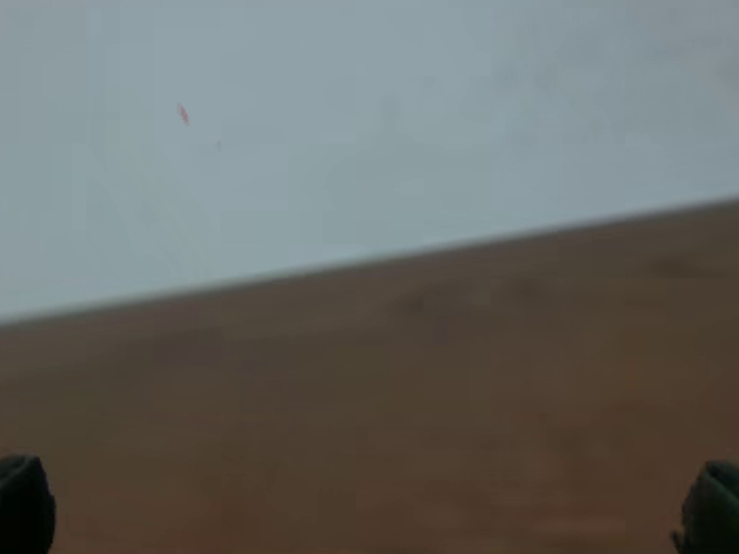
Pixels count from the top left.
In this image, is the surface at (702, 222) over 30 cm away from the camera? Reply YES or NO.
Answer: YES.
As seen in the photo, which lies farther from the camera: the surface at (38, 232) or the surface at (689, 255)?
Answer: The surface at (38, 232) is farther.
Is the surface at (228, 116) more in the foreground than the surface at (226, 538)? Reply YES or NO.
Answer: NO.
quick check: the surface at (493, 373) or the surface at (424, 129) closer to cam?
Answer: It's the surface at (493, 373).
